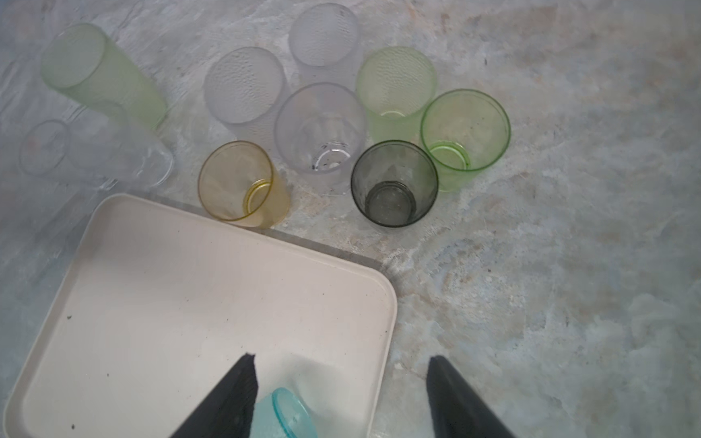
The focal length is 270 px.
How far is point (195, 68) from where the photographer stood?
379 millimetres

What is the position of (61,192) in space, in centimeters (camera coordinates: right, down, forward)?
(-39.2, -3.4, 35.5)

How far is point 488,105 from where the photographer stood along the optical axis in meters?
0.243

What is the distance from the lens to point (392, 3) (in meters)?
0.370

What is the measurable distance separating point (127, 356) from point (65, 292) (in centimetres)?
11.2

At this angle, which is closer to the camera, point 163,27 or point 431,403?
point 431,403

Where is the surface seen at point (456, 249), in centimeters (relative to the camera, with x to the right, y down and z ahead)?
(11.2, 3.0, 29.0)

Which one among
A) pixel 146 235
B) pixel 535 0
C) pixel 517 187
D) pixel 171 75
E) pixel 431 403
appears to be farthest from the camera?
pixel 171 75

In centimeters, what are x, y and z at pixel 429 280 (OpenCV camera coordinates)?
(8.2, 6.0, 28.6)

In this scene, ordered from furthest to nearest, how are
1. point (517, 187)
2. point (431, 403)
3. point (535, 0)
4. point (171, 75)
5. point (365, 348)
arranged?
point (171, 75) > point (535, 0) > point (517, 187) > point (365, 348) > point (431, 403)

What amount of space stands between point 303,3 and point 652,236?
0.490 m

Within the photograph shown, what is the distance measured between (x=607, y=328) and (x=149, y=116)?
557 millimetres

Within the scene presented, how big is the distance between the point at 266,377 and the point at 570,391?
0.943 feet

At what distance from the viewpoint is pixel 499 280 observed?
27.9 centimetres

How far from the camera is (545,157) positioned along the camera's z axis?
302mm

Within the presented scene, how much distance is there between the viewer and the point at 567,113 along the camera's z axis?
0.311 m

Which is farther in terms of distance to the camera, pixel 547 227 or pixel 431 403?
pixel 547 227

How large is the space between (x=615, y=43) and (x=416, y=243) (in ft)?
1.059

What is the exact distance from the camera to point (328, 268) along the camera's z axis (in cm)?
29.5

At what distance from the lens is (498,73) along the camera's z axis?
33.0 cm

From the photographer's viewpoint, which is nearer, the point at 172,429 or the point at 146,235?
the point at 172,429

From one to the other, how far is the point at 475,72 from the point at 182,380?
0.469 meters

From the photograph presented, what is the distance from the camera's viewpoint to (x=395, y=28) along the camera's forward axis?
360mm
